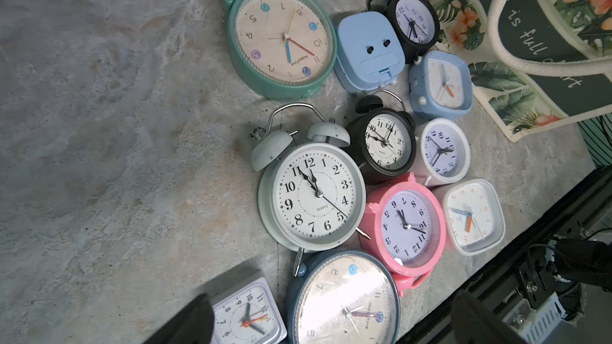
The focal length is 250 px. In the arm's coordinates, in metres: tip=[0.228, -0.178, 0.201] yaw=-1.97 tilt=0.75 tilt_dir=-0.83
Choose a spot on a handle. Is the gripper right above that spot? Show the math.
Handle: pixel (595, 68)
Spot straight below the gripper: (270, 243)
Offset right in the image ≈ 0.329 m
Offset up in the image ≈ 0.178 m
Image right, in the arm's axes = (cos(yaw), sin(yaw)) = (cos(-1.97), sin(-1.97)) = (-0.389, -0.921)
Image up, in the arm's axes = (-sin(yaw), cos(yaw)) = (0.921, -0.389)
Move = offset right * image right + offset up * image up = 0.329 * (-0.389, -0.921) + 0.178 * (0.921, -0.389) = (0.036, -0.372) m
Goal = tip + move = (0.228, -0.178) + (0.036, -0.372) = (0.264, -0.550) m
Length of the move = sqrt(0.036^2 + (-0.372)^2) = 0.374 m
Lined up (within 0.02 m)? 0.374 >= 0.02, so no
